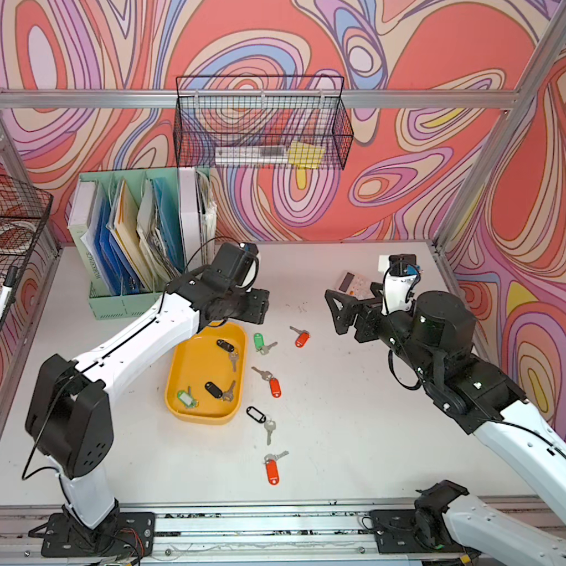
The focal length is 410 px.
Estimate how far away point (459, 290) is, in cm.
117.4
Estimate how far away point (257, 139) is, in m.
1.025
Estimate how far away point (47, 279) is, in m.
1.209
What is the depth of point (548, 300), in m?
0.845
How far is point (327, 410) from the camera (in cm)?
90.4
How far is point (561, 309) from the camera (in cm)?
81.2
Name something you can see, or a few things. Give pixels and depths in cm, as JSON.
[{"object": "key with black white tag", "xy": [251, 411], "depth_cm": 90.2}, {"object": "yellow sticky note pad", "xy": [300, 153], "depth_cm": 93.1}]
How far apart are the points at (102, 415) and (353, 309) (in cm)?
38.9
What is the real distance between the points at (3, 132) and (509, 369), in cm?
132.9
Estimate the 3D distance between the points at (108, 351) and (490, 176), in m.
1.047
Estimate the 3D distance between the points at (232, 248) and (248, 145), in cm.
48.3
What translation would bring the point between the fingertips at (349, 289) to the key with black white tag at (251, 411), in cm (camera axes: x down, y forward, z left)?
27.3, 18.3, 16.3
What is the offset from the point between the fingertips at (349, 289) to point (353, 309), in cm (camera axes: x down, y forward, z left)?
2.8, -9.4, 2.2
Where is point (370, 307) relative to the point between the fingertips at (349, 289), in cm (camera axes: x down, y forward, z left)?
2.5, -10.4, -0.1
